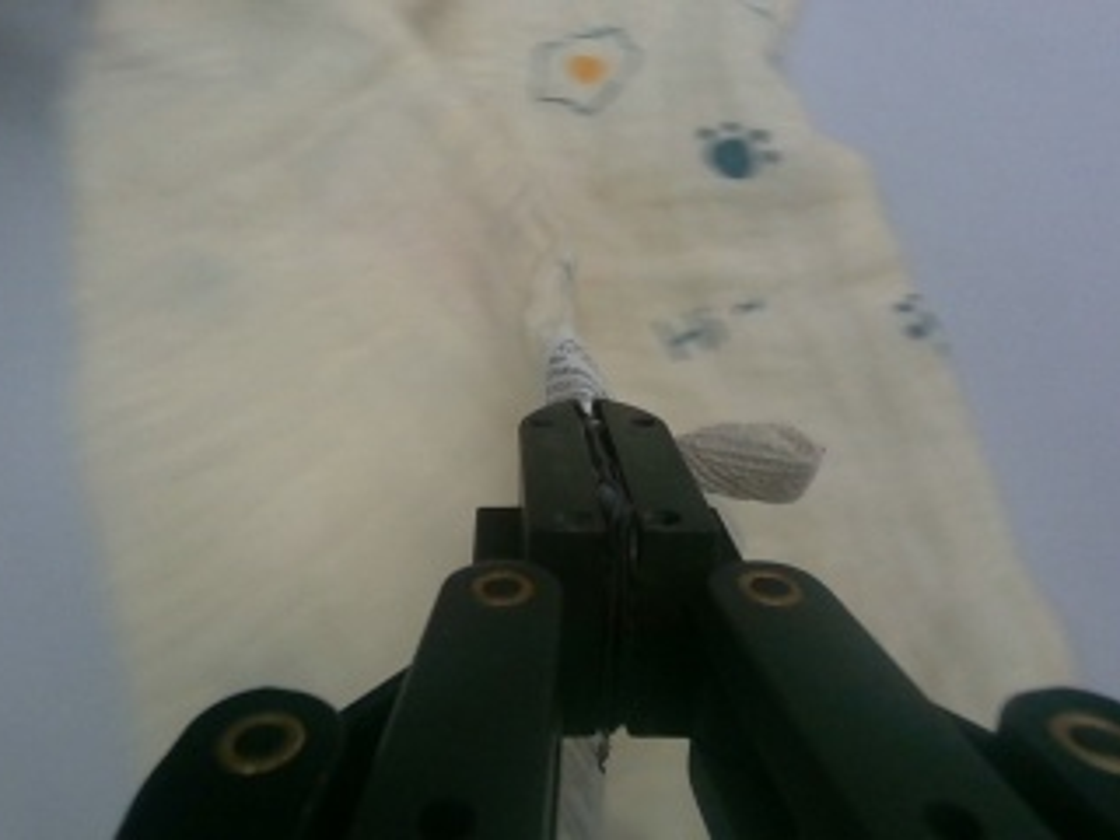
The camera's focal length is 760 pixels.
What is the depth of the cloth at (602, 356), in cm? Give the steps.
True size ≈ 18.8 cm
Endpoints: (81, 387), (941, 337)
Size in the image = √((941 - 81)² + (387 - 337)²) = 861 px
Depth = focal length · true size / size in the image = 760 · 18.8 / 861 = 16.6 cm
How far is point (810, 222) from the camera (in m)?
0.174
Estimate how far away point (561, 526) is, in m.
0.077
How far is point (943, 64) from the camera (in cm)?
19.9
